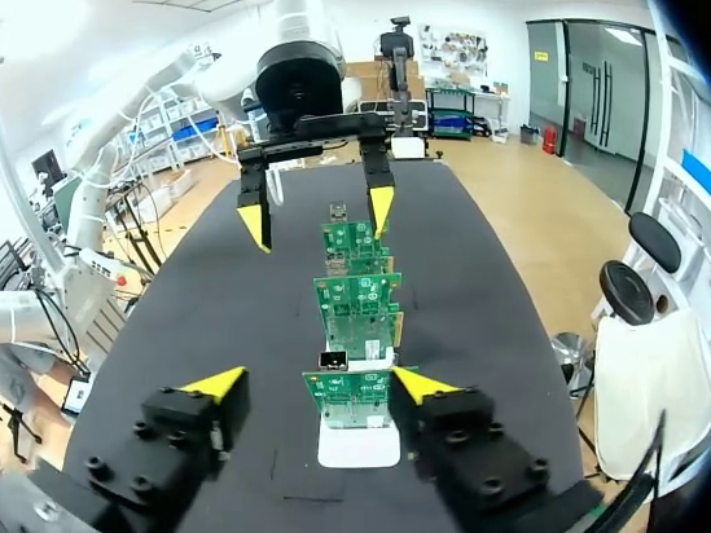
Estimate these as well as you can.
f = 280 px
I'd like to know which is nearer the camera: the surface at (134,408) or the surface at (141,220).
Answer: surface at (134,408)
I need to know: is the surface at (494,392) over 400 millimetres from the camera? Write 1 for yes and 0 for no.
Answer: 0
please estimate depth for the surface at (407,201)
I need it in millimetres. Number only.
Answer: 577
